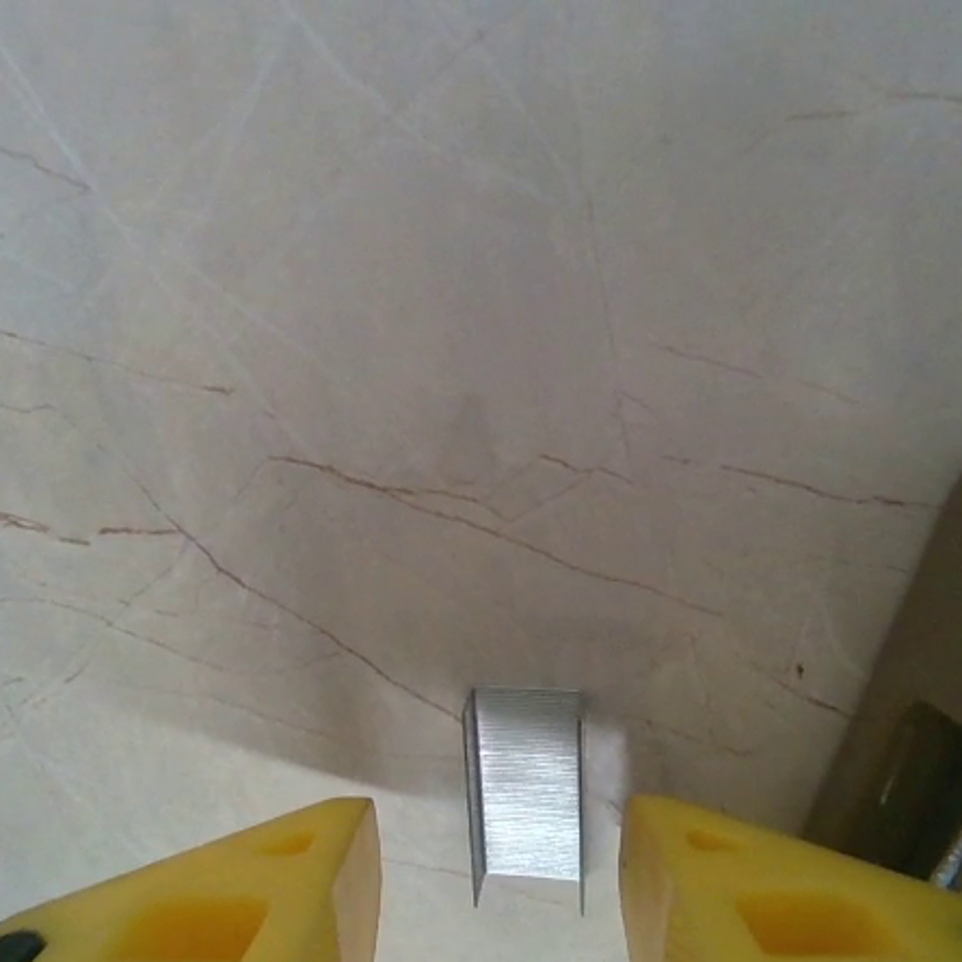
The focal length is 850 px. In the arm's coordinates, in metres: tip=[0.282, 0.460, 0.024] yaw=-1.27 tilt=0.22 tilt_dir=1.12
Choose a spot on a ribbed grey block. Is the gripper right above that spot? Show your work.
Ribbed grey block: pixel (524, 733)
Where the gripper would land: (506, 801)
Error right in the picture ≈ 0.003 m
Error up in the picture ≈ 0.010 m
Picture right, in the arm's axes = (cos(yaw), sin(yaw)) = (cos(-1.27), sin(-1.27)) = (0.296, -0.955)
Picture up, in the arm's axes = (-sin(yaw), cos(yaw)) = (0.955, 0.296)
Move = error right * picture right + error up * picture up = 0.003 * (0.296, -0.955) + 0.010 * (0.955, 0.296) = (0.010, 0.000) m
Target = tip + move = (0.282, 0.460) + (0.010, 0.000) = (0.292, 0.460) m
Length of the move = sqrt(0.010^2 + 0.000^2) = 0.010 m
Lined up (within 0.02 m)? 0.010 < 0.02, so yes
